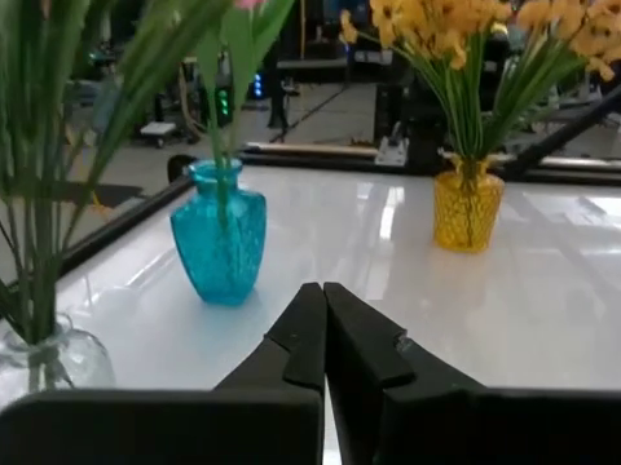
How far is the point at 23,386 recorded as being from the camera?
190 mm

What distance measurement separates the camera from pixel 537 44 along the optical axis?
0.38m

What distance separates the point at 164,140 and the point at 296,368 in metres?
4.89

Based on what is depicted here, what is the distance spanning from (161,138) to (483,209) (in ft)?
15.03

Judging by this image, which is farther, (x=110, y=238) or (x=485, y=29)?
(x=110, y=238)

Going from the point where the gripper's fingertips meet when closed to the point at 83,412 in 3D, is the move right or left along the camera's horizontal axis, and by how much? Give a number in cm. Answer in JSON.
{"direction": "left", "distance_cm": 2.2}

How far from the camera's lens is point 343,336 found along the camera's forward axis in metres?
0.08

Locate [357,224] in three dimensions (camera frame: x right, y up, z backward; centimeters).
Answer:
(6.1, 1.1, -55.6)

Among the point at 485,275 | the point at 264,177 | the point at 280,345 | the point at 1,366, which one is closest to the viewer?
the point at 280,345

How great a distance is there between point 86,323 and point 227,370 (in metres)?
0.15

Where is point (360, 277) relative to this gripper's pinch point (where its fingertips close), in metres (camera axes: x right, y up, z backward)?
(0.048, -0.026, -0.328)

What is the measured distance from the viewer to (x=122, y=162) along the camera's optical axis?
153.30 inches

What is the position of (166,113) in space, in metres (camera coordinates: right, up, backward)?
(-1.761, 1.457, -5.006)

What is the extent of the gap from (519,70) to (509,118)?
4.5 cm

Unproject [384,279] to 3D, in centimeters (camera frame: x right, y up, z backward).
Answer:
(7.5, -4.8, -43.3)

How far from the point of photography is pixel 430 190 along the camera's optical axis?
0.67 m

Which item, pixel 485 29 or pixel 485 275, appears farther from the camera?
pixel 485 275

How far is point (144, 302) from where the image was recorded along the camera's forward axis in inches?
15.54

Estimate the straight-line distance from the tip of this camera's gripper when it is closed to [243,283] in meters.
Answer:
0.28

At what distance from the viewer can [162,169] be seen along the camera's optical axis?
3681 millimetres

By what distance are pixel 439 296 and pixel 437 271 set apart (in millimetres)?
46

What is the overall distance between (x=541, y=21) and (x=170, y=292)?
1.343 ft

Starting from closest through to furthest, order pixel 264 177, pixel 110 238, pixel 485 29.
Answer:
pixel 485 29
pixel 110 238
pixel 264 177

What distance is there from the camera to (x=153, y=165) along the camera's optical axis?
380.4 cm

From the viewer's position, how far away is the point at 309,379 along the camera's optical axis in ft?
0.20

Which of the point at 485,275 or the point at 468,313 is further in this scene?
the point at 485,275

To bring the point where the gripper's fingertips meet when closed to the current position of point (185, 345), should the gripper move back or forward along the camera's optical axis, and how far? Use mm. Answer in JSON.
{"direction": "forward", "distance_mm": 230}
